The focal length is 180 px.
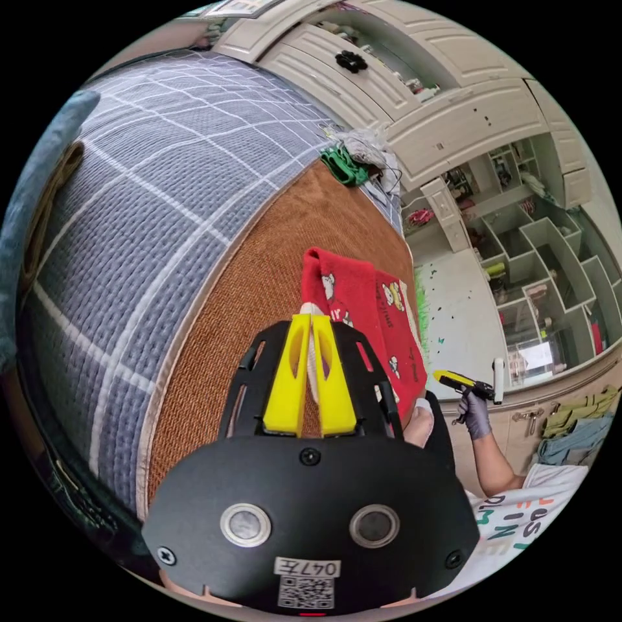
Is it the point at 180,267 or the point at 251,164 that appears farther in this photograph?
the point at 251,164

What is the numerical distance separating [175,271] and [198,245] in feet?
0.240

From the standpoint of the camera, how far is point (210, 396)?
0.258 metres

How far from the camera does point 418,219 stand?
1.971 metres

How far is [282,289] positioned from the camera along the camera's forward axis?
427mm

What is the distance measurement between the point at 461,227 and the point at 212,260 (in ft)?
10.686

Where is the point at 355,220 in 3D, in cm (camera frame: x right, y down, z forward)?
(21.3, -48.3, 84.1)

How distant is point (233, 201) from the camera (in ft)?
1.278

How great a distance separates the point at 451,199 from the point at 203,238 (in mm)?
2819

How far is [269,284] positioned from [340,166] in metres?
0.879

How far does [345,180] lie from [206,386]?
1.136m

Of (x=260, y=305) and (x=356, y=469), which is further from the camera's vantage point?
(x=260, y=305)

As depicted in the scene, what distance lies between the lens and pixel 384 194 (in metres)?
1.448

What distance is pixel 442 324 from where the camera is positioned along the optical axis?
225.4 cm

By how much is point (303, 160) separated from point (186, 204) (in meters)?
0.694

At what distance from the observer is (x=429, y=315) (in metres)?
2.466

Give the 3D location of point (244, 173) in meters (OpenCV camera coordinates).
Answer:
(-0.217, -0.448, 0.445)

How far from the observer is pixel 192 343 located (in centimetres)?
26.3

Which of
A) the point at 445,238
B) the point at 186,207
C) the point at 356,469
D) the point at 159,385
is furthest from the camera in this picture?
the point at 445,238

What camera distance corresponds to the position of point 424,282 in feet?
9.040

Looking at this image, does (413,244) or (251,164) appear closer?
(251,164)

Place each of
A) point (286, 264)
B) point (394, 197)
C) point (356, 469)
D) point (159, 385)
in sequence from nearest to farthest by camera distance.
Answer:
point (356, 469) → point (159, 385) → point (286, 264) → point (394, 197)

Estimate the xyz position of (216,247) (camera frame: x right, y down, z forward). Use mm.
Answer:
(-204, -142, 336)
